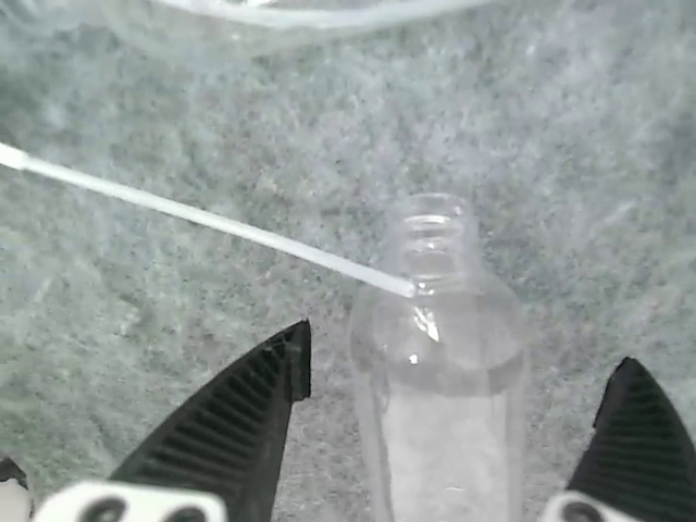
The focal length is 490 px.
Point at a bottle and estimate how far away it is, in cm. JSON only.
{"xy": [438, 356], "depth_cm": 14.3}
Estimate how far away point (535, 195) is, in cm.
12.3
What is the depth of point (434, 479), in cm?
16.4
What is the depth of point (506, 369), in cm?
14.5
